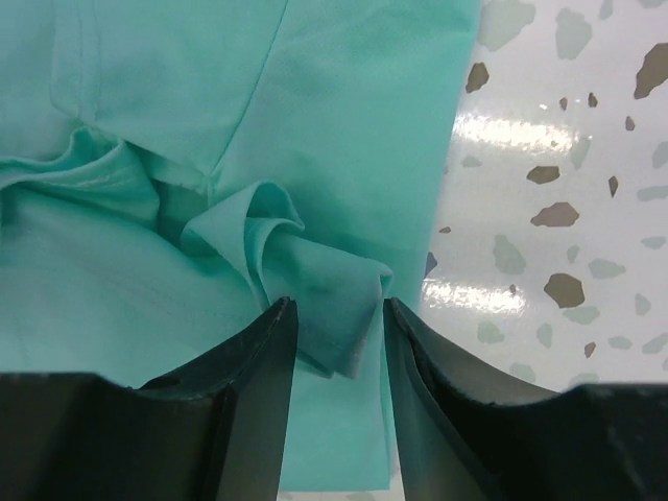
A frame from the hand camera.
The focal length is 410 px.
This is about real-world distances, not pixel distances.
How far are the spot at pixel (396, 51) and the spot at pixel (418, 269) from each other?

approx. 3.7 in

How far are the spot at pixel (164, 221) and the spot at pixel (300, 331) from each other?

approx. 3.2 in

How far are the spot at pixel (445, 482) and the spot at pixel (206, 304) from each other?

approx. 4.6 in

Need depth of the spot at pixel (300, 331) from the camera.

approx. 6.3 in

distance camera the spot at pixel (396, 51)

approx. 6.5 in

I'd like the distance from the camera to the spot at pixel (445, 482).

approx. 2.7 in

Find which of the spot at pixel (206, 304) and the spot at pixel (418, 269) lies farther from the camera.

the spot at pixel (418, 269)

